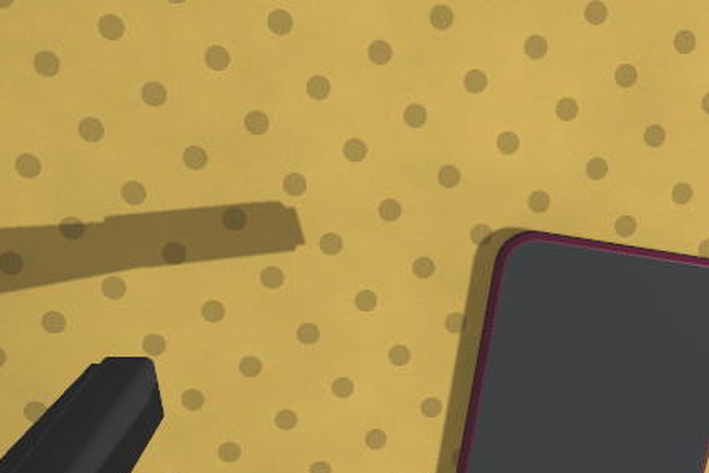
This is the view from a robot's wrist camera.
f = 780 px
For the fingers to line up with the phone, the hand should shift 3.5 centimetres right.
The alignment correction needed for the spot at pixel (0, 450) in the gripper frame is 12.9 centimetres left and 6.4 centimetres down.
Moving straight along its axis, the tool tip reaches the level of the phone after 7.6 centimetres.
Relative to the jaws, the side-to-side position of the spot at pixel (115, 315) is 9.5 centimetres left.
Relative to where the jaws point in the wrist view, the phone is 7.6 centimetres down.
